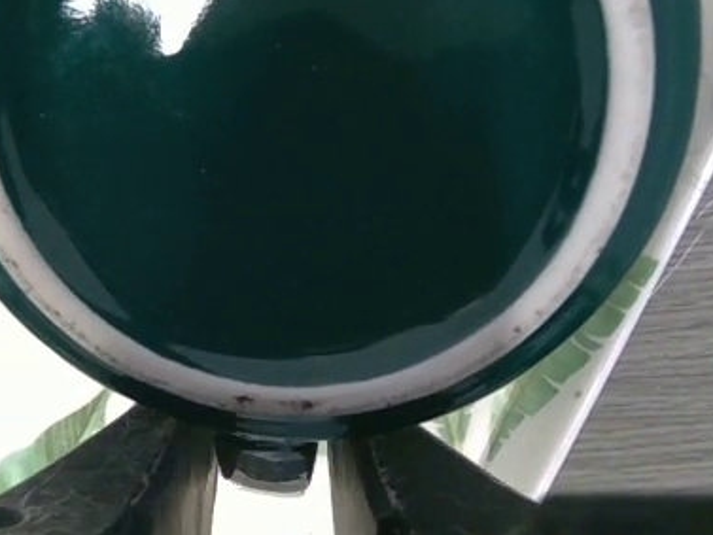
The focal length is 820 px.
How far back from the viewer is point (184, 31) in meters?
0.088

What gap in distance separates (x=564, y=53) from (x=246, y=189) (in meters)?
0.038

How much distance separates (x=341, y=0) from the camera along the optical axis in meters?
0.087

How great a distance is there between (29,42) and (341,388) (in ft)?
0.176

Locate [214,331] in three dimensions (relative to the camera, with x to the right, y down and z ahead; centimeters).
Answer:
(-1.7, 0.8, 9.8)

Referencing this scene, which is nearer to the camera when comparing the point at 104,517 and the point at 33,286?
the point at 104,517

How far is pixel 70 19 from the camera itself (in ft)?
0.283

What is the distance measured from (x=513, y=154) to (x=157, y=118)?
4.0 centimetres

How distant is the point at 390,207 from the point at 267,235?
1.5cm

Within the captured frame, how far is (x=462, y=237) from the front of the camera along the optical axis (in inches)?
3.76

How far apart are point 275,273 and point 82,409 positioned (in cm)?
11.9

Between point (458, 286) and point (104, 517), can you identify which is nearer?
point (104, 517)

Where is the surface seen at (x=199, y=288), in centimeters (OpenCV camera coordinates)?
(-1.9, 0.2, 9.6)

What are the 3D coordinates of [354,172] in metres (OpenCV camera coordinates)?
(0.000, -0.011, 0.093)

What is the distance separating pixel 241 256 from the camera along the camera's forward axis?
0.314 ft

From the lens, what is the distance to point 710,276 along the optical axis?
0.604ft

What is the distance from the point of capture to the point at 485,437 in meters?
0.197

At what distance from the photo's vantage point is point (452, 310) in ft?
0.321

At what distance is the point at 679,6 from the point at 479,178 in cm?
2.7

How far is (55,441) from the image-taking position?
19.9 centimetres
